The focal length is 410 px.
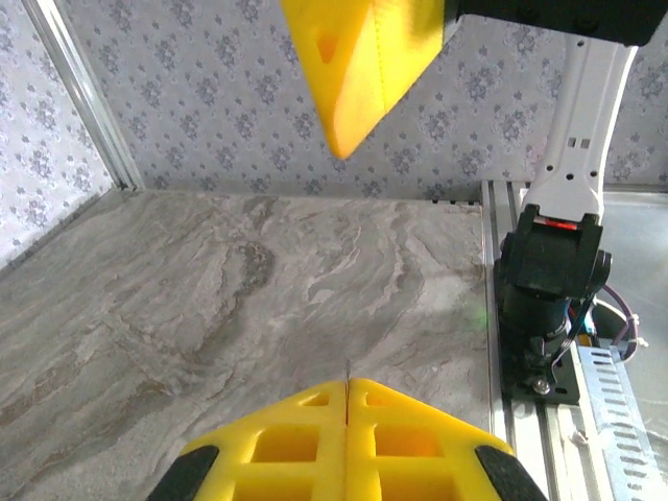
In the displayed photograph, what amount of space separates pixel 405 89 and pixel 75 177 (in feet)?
2.827

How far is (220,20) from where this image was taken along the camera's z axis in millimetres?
643

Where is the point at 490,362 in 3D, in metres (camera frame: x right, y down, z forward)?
(0.159, 0.117, 0.429)

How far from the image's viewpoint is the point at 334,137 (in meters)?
0.074

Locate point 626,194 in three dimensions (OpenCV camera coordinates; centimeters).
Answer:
(44.5, -8.7, 62.7)

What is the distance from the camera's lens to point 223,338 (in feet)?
1.605

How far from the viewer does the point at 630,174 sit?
63.7 cm

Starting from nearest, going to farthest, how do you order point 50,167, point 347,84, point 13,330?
1. point 347,84
2. point 13,330
3. point 50,167

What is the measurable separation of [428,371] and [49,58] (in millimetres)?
813

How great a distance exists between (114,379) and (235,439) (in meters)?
0.473

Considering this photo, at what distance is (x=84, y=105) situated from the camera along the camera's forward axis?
77.3 centimetres

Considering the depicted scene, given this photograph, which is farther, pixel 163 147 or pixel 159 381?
pixel 163 147

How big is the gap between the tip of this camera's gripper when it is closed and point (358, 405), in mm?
18

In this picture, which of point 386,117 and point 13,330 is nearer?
point 13,330

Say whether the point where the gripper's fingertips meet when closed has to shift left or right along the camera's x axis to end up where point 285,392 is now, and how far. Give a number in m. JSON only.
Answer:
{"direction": "left", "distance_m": 0.057}

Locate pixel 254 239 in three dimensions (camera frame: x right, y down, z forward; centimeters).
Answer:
(-13.2, -1.8, 63.8)

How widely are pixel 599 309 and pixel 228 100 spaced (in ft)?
2.150

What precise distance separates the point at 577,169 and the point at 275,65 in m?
0.505

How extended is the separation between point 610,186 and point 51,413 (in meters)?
0.818

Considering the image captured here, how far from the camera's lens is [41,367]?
1.579 ft

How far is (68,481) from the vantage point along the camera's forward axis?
1.228 ft

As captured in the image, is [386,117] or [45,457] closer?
[45,457]

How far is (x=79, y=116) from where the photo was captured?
0.778 metres

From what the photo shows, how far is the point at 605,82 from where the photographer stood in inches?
12.75

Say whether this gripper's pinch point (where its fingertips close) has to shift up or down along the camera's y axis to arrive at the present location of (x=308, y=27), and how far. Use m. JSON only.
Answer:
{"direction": "up", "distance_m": 0.075}

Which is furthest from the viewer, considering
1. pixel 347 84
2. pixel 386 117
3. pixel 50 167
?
pixel 50 167

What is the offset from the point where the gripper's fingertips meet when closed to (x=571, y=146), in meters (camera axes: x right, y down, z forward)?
(0.198, -0.125, 0.255)
